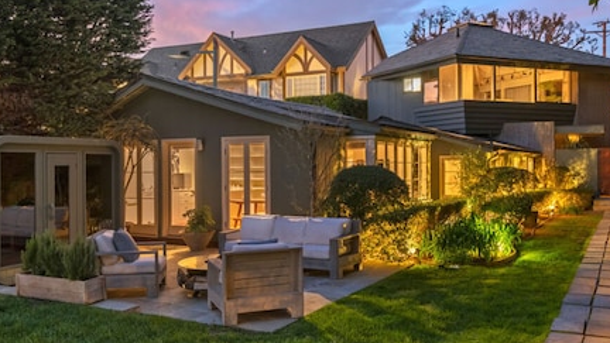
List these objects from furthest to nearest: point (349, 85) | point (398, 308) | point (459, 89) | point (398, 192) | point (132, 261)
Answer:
point (349, 85), point (459, 89), point (398, 192), point (132, 261), point (398, 308)

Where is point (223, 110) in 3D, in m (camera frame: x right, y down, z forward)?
(-1.90, -1.42, 11.77)

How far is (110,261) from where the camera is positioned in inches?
278

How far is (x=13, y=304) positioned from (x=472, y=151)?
1221 cm

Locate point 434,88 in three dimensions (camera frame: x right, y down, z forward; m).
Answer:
(5.39, -3.48, 20.89)

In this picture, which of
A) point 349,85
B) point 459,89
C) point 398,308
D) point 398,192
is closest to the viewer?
point 398,308

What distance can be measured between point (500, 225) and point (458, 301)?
12.7ft

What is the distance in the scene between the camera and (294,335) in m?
5.19

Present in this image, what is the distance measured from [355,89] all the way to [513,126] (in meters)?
9.53

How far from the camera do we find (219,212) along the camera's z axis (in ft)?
38.6

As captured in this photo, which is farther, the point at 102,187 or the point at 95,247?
the point at 102,187

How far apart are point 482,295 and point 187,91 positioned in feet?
27.1

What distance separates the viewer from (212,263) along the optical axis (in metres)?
6.23

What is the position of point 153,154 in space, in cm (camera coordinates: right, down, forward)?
(-380, -43, 1261)

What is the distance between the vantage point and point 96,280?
21.5 feet

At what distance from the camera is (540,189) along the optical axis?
1527cm

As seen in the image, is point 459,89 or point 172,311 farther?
point 459,89

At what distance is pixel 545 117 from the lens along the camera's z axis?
2017cm

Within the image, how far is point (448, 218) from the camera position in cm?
1071

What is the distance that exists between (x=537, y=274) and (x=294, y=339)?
4560mm

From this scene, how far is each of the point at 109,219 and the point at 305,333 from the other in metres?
6.25

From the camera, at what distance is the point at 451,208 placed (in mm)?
11031

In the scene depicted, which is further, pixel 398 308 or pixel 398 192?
pixel 398 192
